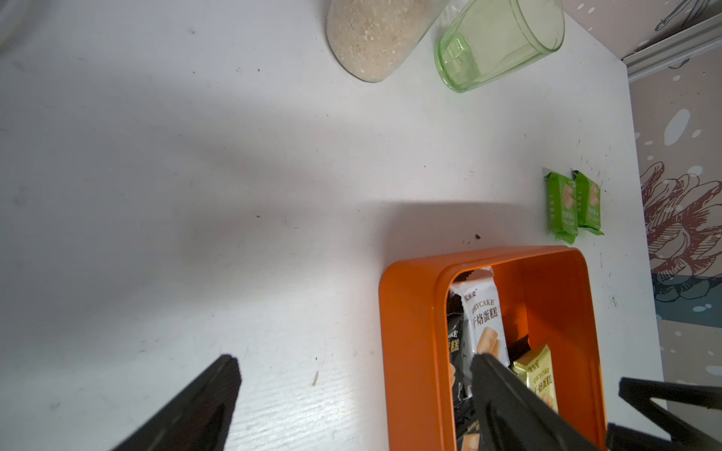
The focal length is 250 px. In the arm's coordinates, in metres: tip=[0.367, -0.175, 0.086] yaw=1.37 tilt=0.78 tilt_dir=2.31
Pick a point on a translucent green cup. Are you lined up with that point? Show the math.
Translucent green cup: at (500, 35)
Going straight down, the gripper lands at: (298, 322)
Offset right in the picture ≈ 0.126 m
Offset up in the picture ≈ 0.189 m
Picture right, in the arm's axes = (cos(yaw), sin(yaw)) = (cos(1.37), sin(1.37)) = (0.199, 0.980)
Picture up, in the arm's axes = (-sin(yaw), cos(yaw)) = (-0.980, 0.199)
Move = offset right × picture right + offset up × picture up = 0.126 × (0.199, 0.980) + 0.189 × (-0.980, 0.199) = (-0.160, 0.161) m
Goal = tip + move = (0.367, -0.175) + (-0.160, 0.161) = (0.207, -0.014) m
Length of the move = √((-0.160)² + 0.161²) = 0.227 m
Lined up (within 0.02 m)? 0.227 ≥ 0.02, so no
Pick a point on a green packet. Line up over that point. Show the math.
Green packet: at (587, 188)
Going straight down, the gripper lands at: (298, 322)
Offset right in the picture ≈ 0.394 m
Offset up in the picture ≈ 0.122 m
Picture right, in the arm's axes = (cos(yaw), sin(yaw)) = (cos(1.37), sin(1.37)) = (0.199, 0.980)
Picture up, in the arm's axes = (-sin(yaw), cos(yaw)) = (-0.980, 0.199)
Move = offset right × picture right + offset up × picture up = 0.394 × (0.199, 0.980) + 0.122 × (-0.980, 0.199) = (-0.041, 0.410) m
Goal = tip + move = (0.367, -0.175) + (-0.041, 0.410) = (0.326, 0.235) m
Length of the move = √((-0.041)² + 0.410²) = 0.412 m
Lined up before the move (within 0.02 m)? 0.412 ≥ 0.02, so no
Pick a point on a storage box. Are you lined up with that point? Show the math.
Storage box: at (540, 274)
Going straight down, the gripper lands at: (298, 322)
Offset right in the picture ≈ 0.239 m
Offset up in the picture ≈ 0.019 m
Picture right, in the arm's axes = (cos(yaw), sin(yaw)) = (cos(1.37), sin(1.37)) = (0.199, 0.980)
Picture up, in the arm's axes = (-sin(yaw), cos(yaw)) = (-0.980, 0.199)
Move = offset right × picture right + offset up × picture up = 0.239 × (0.199, 0.980) + 0.019 × (-0.980, 0.199) = (0.029, 0.238) m
Goal = tip + move = (0.367, -0.175) + (0.029, 0.238) = (0.396, 0.063) m
Length of the move = √(0.029² + 0.238²) = 0.240 m
Lined up (within 0.02 m)? 0.240 ≥ 0.02, so no
